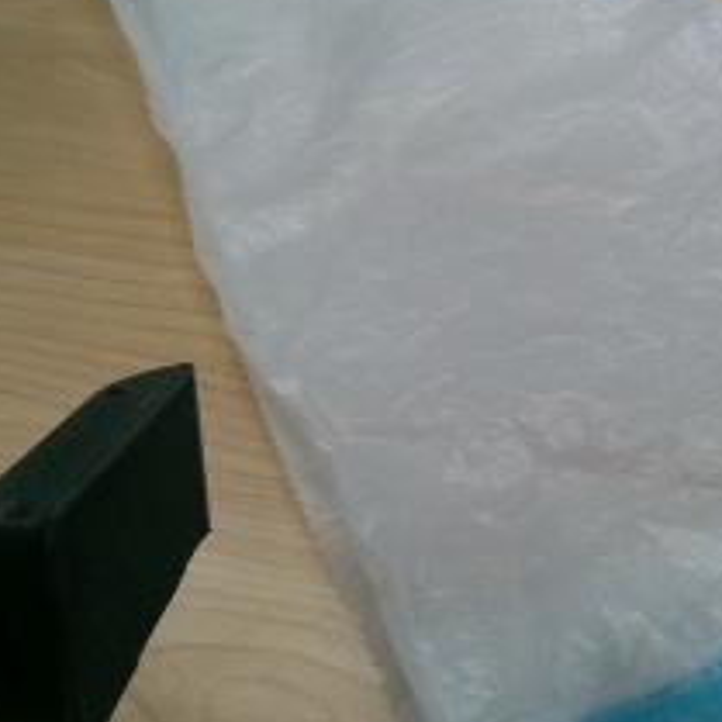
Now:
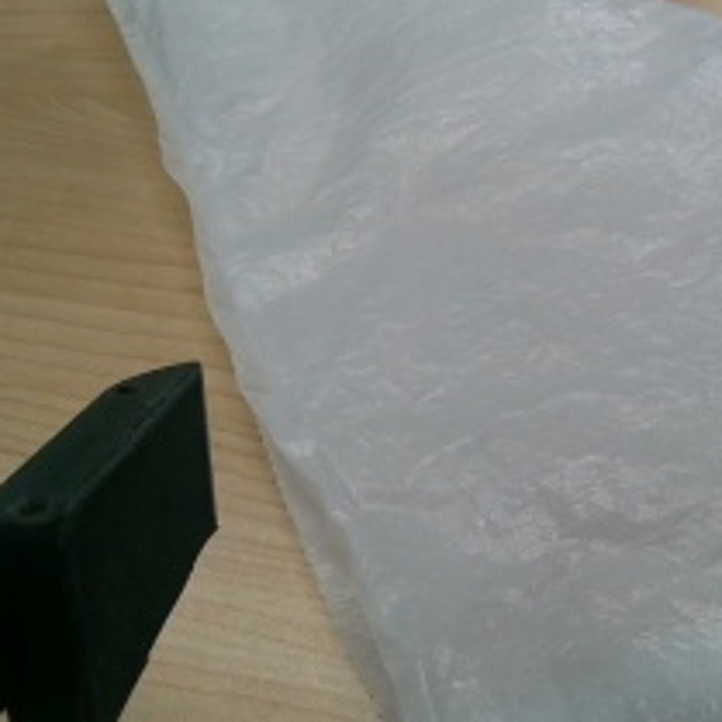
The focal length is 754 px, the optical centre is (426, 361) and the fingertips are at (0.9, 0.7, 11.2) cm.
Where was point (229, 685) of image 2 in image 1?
[216, 601]
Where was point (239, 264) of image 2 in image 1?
[227, 217]
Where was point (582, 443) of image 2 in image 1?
[556, 381]
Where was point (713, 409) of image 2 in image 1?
[681, 351]
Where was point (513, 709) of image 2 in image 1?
[485, 614]
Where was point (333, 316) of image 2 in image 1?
[318, 265]
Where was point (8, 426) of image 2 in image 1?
[0, 368]
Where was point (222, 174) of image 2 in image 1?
[211, 133]
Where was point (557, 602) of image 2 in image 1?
[530, 523]
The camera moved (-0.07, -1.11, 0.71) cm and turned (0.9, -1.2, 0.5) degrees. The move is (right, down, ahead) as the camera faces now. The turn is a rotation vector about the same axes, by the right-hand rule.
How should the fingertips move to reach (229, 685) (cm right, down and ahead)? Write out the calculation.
Match in image 1: (216, 601)
Lens distortion: small
Corrected for the turn = (216, 601) rotated by (-0.9, 1.2, -0.5) degrees = (234, 614)
Shift in y = 614 - 685 = -71 px
Pixels from centre = 614 - 361 = 253 px
Depth = (focal length · move down - pixels from centre · move ahead) / shift = (754 · (-1.11) - 253 · 0.71) / (-71) = (-836.94 - 179.63) / (-71) = -1016.57 / (-71) = 14.3 cm
Right of the camera = (x - centre x) · depth / focal length = (229 - 426) · 14.3 / 754 = -3.7 cm
Down from the camera = (y - centre y) · depth / focal length = (685 - 361) · 14.3 / 754 = 6.1 cm
From the fingertips = (right, down, depth) - fingertips = (-3.7, 6.1, 14.3) - (0.9, 0.7, 11.2) = (-4.6, 5.4, 3.1) cm
Would closing now pinch that exact spot? no
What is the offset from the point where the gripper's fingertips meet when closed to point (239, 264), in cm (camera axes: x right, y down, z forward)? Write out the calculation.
Match in image 1: (227, 217)
Lens distortion: small
Corrected for the turn = (227, 217) rotated by (-0.9, 1.2, -0.5) degrees = (243, 232)
Shift in y = 232 - 264 = -32 px
Pixels from centre = 232 - 361 = -129 px
Depth = (focal length · move down - pixels from centre · move ahead) / shift = (754 · (-1.11) - (-129) · 0.71) / (-32) = (-836.94 - (-91.59)) / (-32) = -745.35 / (-32) = 23.3 cm
Right of the camera = (x - centre x) · depth / focal length = (239 - 426) · 23.3 / 754 = -5.8 cm
Down from the camera = (y - centre y) · depth / focal length = (264 - 361) · 23.3 / 754 = -3.0 cm
From the fingertips = (right, down, depth) - fingertips = (-5.8, -3.0, 23.3) - (0.9, 0.7, 11.2) = (-6.7, -3.7, 12.1) cm
Would closing now pinch that exact spot? no
